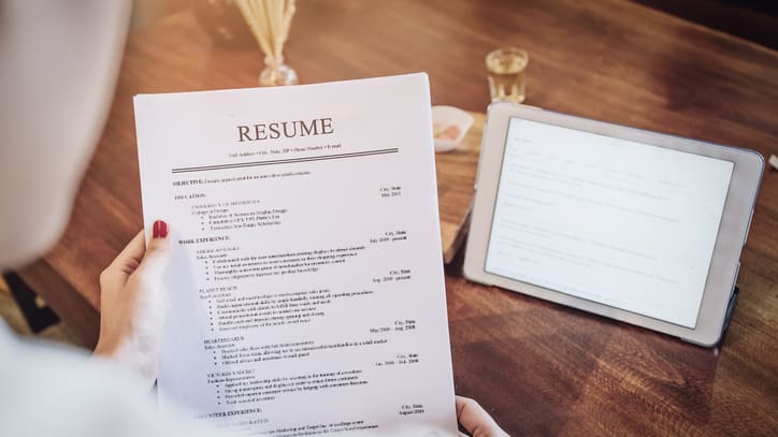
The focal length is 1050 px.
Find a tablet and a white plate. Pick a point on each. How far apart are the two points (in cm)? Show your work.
Tablet: at (611, 219), depth ≈ 88.2 cm
White plate: at (448, 120), depth ≈ 109.6 cm
Offset across the image ≈ 16.2 cm
Depth offset = 109.6 − 88.2 = 21.4 cm
Total distance = √(offset across the image² + depth offset²) = √(16.2² + 21.4²) = 26.8 cm
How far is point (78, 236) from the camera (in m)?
1.021
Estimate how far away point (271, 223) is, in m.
0.829
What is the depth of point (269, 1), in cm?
107.1
